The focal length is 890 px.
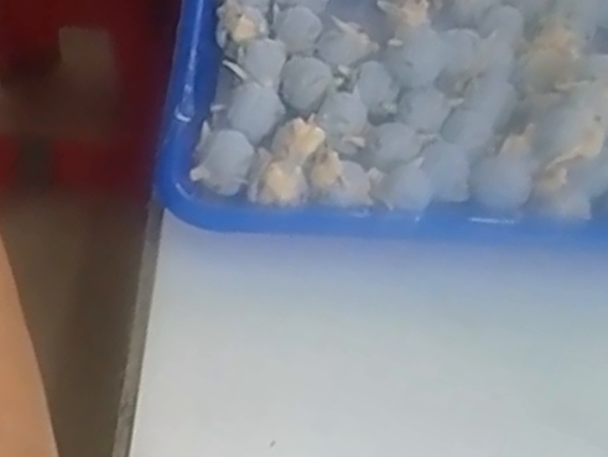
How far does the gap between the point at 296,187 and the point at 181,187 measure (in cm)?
4.9

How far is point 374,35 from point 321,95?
59 mm

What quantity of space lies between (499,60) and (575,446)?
201mm

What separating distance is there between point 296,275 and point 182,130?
89 millimetres

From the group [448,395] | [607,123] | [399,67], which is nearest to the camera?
[448,395]

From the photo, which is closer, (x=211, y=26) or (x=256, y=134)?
(x=256, y=134)

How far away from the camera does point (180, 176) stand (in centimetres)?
39.0

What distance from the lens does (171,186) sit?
0.383 metres

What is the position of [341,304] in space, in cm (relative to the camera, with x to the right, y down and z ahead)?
(1.6, 3.2, 37.3)

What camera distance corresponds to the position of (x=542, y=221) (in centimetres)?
38.9

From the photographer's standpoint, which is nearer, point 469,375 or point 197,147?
point 469,375

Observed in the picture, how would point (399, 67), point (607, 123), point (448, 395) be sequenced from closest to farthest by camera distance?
point (448, 395)
point (607, 123)
point (399, 67)

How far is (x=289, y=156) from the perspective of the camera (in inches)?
15.42

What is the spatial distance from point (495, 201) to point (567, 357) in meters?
0.076

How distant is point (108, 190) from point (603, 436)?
3.735 ft

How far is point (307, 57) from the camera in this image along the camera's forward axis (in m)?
0.452

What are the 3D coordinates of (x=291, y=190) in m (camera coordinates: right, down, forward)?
(-0.005, -0.016, 0.380)

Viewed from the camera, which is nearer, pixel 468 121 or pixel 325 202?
pixel 325 202

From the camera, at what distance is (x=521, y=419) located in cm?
35.3

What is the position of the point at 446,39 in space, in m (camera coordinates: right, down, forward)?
(0.073, -0.096, 0.457)

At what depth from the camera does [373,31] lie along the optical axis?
46.9 cm

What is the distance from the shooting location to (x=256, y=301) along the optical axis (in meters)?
0.373

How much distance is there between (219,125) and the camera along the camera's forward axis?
407 millimetres
